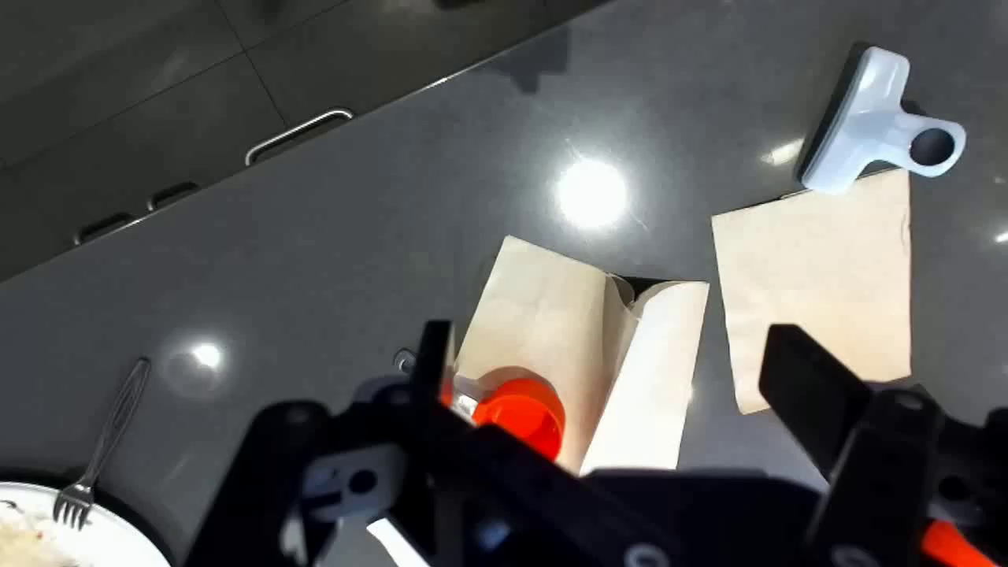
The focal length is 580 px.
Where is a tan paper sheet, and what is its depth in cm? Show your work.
Position in the image: (813, 249)
Edges: (724, 306), (910, 278)
Span in the image = √((910 - 724)² + (306 - 278)²) = 188 px
Real span ≈ 13.5 cm
Distance from the camera = focal length · real span / span in the image = 580 · 13.5 / 188 = 41.6 cm
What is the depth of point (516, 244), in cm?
40.0
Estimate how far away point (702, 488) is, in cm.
9.4
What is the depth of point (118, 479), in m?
0.466
